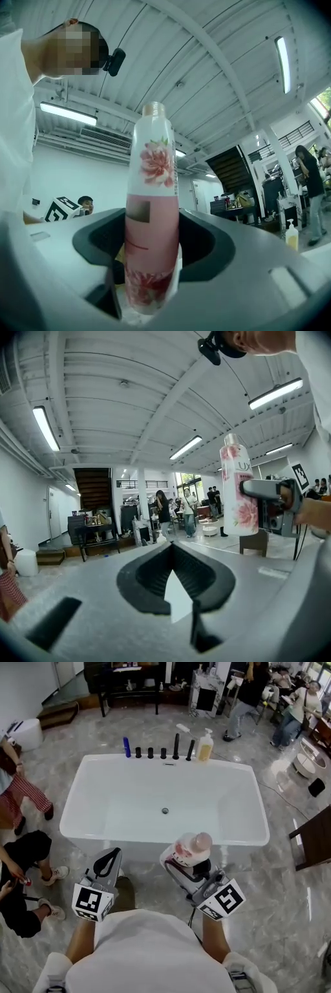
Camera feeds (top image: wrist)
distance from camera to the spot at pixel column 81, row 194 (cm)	187.5
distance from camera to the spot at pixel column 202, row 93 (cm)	151.8
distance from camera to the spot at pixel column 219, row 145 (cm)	309.9
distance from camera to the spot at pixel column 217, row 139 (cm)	291.4
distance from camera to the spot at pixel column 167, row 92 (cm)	145.3
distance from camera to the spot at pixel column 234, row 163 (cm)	358.0
